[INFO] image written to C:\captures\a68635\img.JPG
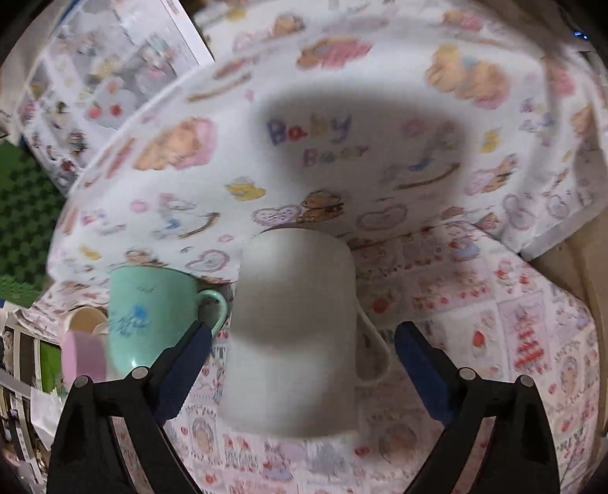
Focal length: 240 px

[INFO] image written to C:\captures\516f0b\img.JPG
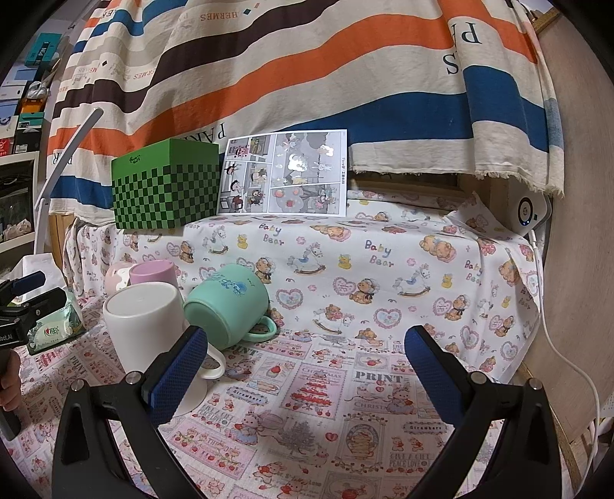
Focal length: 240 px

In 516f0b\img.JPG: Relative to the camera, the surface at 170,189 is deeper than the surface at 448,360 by 208 mm.
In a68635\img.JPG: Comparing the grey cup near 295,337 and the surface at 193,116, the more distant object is the grey cup near 295,337.
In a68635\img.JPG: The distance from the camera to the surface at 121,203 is 96 mm.
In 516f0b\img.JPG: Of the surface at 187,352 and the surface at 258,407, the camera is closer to the surface at 187,352.
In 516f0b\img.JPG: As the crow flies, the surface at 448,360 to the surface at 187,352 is 102 mm.
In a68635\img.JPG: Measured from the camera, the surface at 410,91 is 68 mm away.
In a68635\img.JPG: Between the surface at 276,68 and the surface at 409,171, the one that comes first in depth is the surface at 276,68.
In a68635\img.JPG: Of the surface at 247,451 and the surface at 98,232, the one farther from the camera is the surface at 247,451.
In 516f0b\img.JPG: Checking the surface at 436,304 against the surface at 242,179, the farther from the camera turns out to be the surface at 242,179.
